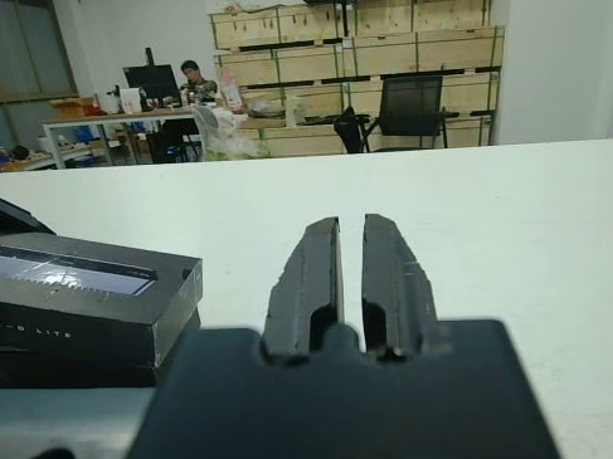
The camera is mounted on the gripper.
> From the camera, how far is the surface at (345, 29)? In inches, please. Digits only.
103.1
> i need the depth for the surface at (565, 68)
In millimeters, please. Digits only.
2111
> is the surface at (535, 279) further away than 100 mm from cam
Yes
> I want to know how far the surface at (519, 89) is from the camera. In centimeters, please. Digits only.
221.9
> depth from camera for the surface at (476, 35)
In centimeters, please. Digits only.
228.6
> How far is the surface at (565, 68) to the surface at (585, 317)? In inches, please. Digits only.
102.5
